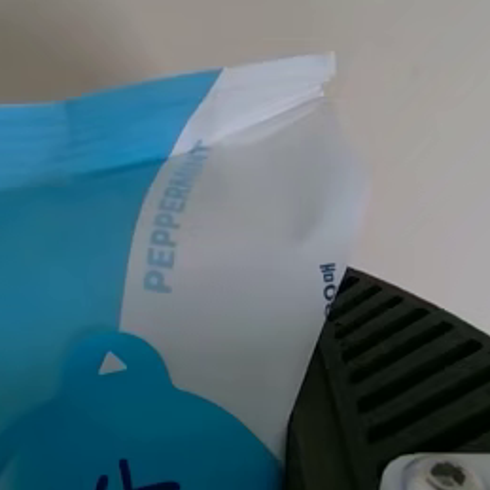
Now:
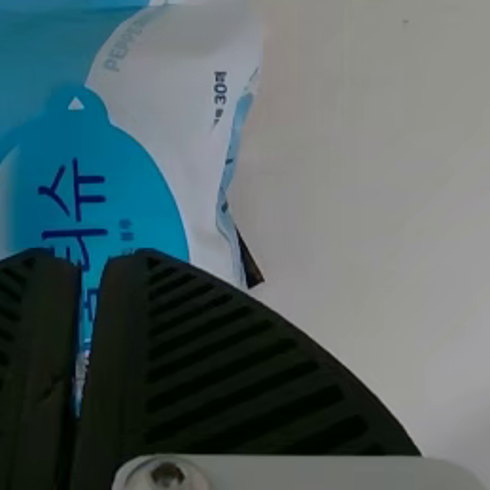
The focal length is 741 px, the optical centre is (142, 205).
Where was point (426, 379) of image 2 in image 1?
out of view
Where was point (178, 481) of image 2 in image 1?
on the gripper
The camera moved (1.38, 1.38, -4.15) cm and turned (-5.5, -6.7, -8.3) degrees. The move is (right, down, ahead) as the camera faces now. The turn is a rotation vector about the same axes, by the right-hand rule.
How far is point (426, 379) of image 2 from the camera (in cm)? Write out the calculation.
Match in image 1: out of view, so can't triangulate
Estimated depth ≈ 22.2 cm
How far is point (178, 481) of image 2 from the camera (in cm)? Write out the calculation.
Match in image 1: it moves with the camera, so can't triangulate
Estimated depth ≈ 6.5 cm
